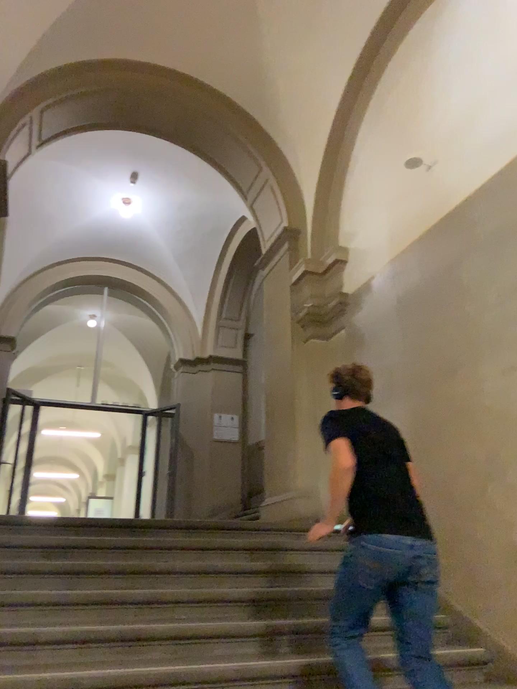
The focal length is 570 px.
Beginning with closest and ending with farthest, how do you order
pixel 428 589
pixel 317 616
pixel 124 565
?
pixel 428 589 < pixel 317 616 < pixel 124 565

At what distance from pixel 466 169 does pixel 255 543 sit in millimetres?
3057

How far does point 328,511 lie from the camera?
7.50 feet

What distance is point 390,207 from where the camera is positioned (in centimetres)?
485

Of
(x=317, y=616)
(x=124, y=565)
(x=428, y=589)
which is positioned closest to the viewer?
(x=428, y=589)

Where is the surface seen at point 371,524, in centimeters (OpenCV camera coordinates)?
(45, 74, 232)

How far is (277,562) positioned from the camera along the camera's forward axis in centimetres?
396

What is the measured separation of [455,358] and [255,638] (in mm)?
2102

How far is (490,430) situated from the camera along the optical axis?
3.34m

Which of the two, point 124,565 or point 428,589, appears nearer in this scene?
point 428,589

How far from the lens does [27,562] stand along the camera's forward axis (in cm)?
351

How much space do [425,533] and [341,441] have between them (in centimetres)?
50

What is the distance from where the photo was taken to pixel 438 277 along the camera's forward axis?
410 centimetres

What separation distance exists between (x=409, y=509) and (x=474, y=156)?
2.64 meters

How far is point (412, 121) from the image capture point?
4703 millimetres

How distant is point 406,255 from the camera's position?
457cm

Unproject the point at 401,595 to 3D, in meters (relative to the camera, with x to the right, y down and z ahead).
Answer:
(0.57, 1.02, 2.31)

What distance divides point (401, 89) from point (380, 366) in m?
2.39

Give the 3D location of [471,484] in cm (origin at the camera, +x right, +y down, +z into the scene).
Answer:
(129, 87, 350)

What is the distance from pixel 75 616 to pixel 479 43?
4452 millimetres

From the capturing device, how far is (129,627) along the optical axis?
115 inches
